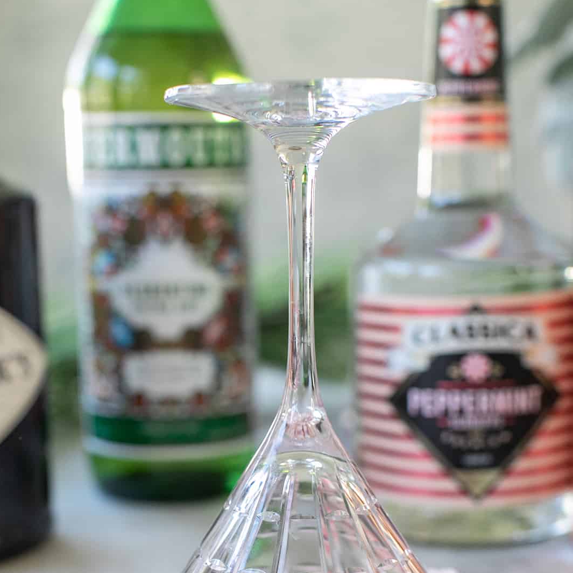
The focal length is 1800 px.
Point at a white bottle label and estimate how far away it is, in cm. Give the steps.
Location: (163, 281)
Edges: (154, 115), (171, 455)
Apparent size = sqrt((171 - 154)**2 + (455 - 115)**2) = 340 px
Physical size ~ 16.1 cm
Depth = focal length * physical size / apparent size = 1800 * 16.1 / 340 = 85.2 cm
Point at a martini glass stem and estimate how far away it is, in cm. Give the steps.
Location: (301, 288)
Edges: (299, 163), (301, 411)
Apparent size = sqrt((301 - 299)**2 + (411 - 163)**2) = 248 px
Physical size ~ 7.6 cm
Depth = focal length * physical size / apparent size = 1800 * 7.6 / 248 = 55.2 cm
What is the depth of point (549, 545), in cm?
78.0
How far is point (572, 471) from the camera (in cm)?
79.0
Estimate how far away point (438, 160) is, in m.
0.77
